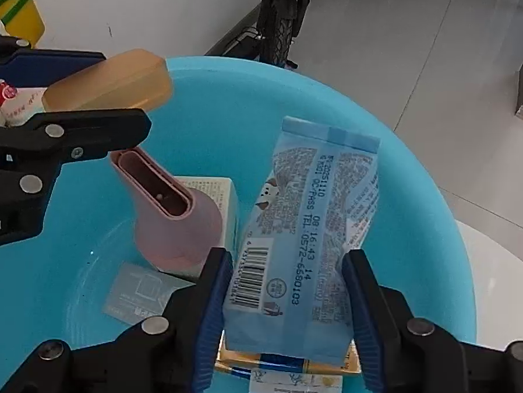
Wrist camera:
### Estimate the snack pack seen at (308,236)'s real width, not how big it looks in the image. [cm] Round it.
3 cm

### Tell me the distance from the viewpoint to the snack pack seen at (308,236). [cm] Round it.
11 cm

